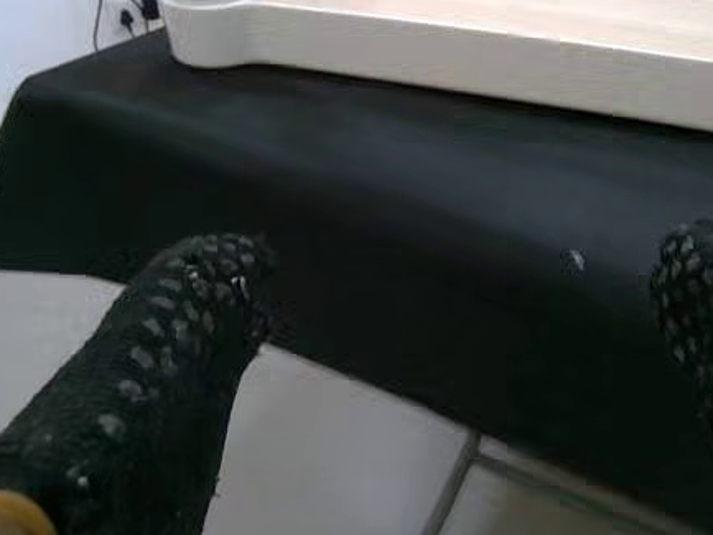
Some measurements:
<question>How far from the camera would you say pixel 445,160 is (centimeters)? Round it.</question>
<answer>Maybe 28 centimeters.</answer>
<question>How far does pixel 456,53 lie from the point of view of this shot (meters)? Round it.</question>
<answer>That's 0.31 meters.</answer>
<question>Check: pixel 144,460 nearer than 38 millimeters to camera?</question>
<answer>Nope.</answer>
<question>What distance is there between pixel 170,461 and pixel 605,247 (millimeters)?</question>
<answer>Roughly 194 millimeters in a straight line.</answer>
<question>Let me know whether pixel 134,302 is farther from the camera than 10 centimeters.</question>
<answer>Nope.</answer>
